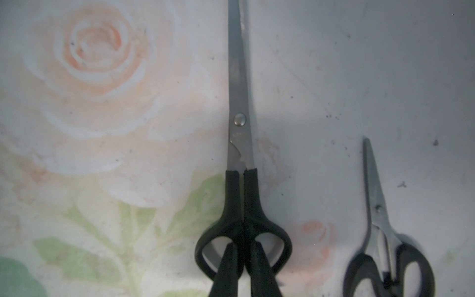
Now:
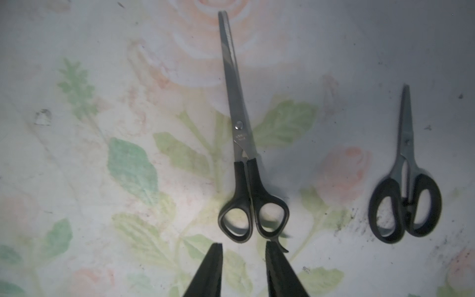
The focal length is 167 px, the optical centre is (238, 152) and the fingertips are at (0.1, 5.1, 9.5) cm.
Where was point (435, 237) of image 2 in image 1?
out of view
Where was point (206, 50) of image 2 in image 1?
[93, 126]
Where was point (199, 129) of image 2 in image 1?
[98, 226]
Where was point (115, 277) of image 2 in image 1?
out of view
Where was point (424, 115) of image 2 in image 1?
[393, 171]
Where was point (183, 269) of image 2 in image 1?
out of view
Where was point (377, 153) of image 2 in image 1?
[343, 223]
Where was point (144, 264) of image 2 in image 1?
out of view
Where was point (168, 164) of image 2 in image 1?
[60, 277]
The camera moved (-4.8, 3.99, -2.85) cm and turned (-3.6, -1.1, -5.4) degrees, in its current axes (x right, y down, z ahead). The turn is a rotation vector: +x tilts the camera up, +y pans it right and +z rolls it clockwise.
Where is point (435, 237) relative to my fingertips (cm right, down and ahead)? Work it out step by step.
Match in image 1: out of view, so can't triangulate
Depth by eye ≈ 15.0 cm
Right of the camera ≈ 17.8 cm
Down from the camera ≈ 7.1 cm
From the fingertips = (right, down, depth) - fingertips = (17.8, 7.1, 15.0) - (0.1, 5.1, 9.5) = (17.7, 2.0, 5.5) cm
Would the fingertips close on that exact spot? no
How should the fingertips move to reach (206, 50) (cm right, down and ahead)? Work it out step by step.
Match in image 1: (93, 126)
Lens distortion: small
With the camera's turn undone = (93, 126) rotated by (3.6, 1.1, 5.4) degrees = (100, 102)
Shift in x = 100 - 206 = -106 px
Pixels from centre = 100 - 238 = -138 px
Depth = (focal length · move right - pixels from centre · move ahead) / shift = (167 · (-4.8) - (-138) · (-2.85)) / (-106) = (-801.6 - 393.3) / (-106) = -1194.9 / (-106) = 11.3 cm
Right of the camera ≈ -2.1 cm
Down from the camera ≈ -6.5 cm
From the fingertips = (right, down, depth) - fingertips = (-2.1, -6.5, 11.3) - (0.1, 5.1, 9.5) = (-2.2, -11.6, 1.8) cm
Would the fingertips close on that exact spot? no
